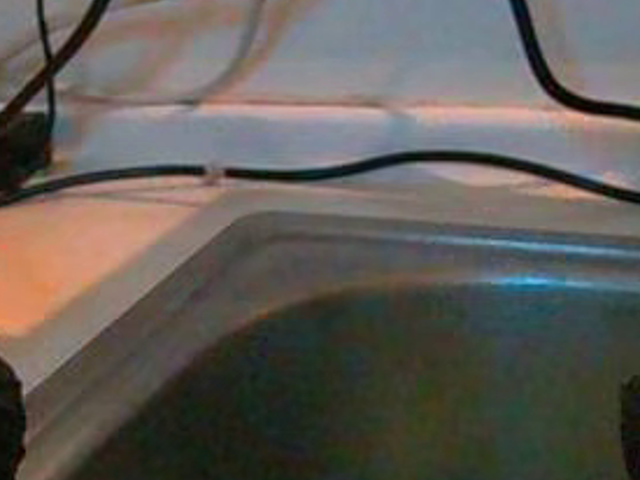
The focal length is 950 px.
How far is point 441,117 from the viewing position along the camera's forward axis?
0.467m

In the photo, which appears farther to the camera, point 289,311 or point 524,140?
point 524,140

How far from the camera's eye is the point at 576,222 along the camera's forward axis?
422mm

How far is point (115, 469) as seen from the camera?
0.941 feet

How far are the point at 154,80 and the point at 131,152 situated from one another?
4.1 centimetres

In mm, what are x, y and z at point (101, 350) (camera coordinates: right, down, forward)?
(-78, 40, 331)

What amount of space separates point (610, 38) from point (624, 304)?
123 millimetres

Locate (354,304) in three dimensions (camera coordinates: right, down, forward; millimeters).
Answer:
(14, 27, 382)

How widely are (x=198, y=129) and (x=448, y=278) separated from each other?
18.3cm

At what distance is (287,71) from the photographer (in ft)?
1.600

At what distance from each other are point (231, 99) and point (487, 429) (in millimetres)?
224

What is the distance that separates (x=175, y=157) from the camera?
0.510m

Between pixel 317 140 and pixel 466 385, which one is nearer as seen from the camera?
pixel 466 385

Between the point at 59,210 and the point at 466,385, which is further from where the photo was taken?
the point at 59,210

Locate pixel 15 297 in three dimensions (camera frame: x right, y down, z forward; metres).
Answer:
(-0.125, 0.024, 0.377)

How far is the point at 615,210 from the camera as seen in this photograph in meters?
0.428

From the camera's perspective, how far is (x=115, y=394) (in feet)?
0.997

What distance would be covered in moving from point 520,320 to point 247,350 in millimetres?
112

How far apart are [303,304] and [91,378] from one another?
0.316 feet

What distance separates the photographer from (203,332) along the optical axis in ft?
1.143

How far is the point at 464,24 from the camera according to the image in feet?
1.469
